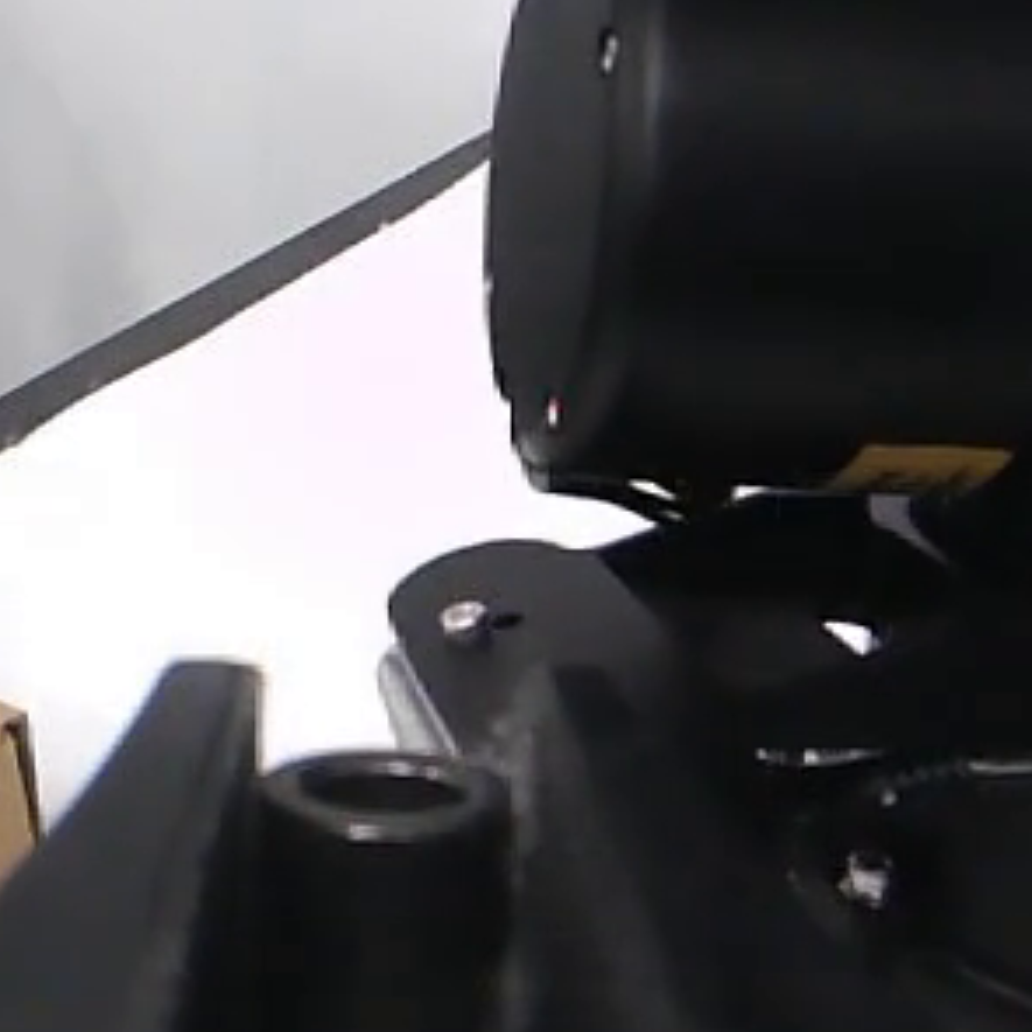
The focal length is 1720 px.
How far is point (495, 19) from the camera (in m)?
0.861
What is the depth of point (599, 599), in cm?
19.3
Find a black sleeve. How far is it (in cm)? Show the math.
Pixel: (369, 974)
Endpoints: (256, 1000), (501, 1005)
Apparent size = √((501 − 256)² + (1005 − 1000)²) = 245 px
Physical size ≈ 1.5 cm
Distance = focal length × physical size / apparent size = 1720 × 1.5 / 245 = 10.5 cm
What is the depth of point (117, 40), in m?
1.019
